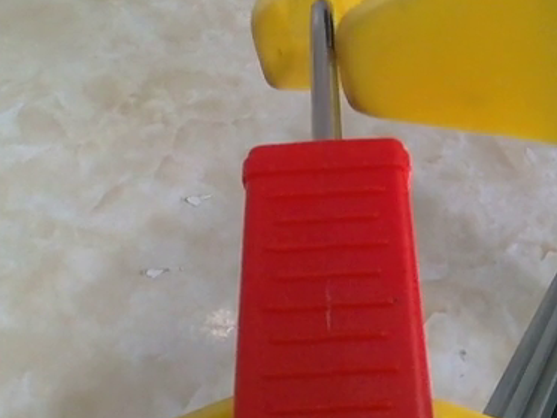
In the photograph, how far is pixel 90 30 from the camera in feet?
1.194

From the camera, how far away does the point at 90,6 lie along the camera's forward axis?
0.373 meters

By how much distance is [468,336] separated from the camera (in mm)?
385

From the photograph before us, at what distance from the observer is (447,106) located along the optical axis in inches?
3.43

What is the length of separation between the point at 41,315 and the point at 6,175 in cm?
7.3

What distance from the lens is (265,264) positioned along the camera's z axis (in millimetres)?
66

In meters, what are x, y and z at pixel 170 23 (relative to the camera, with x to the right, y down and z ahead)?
(-0.070, -0.123, 0.397)

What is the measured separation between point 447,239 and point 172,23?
243 mm

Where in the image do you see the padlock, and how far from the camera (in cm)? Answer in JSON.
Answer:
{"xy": [333, 342], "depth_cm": 6.0}

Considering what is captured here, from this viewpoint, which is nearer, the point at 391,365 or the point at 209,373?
the point at 391,365

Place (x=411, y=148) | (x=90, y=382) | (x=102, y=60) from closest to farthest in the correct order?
1. (x=90, y=382)
2. (x=102, y=60)
3. (x=411, y=148)

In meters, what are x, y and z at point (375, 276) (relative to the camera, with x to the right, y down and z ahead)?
(0.011, 0.007, 0.064)

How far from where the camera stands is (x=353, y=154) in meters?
0.073

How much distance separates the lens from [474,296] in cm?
40.6

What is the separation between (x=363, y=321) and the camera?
0.200ft

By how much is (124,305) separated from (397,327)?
25.2 centimetres

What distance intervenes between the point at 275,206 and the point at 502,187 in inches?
17.94

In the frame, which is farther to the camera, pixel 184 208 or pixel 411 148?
pixel 411 148
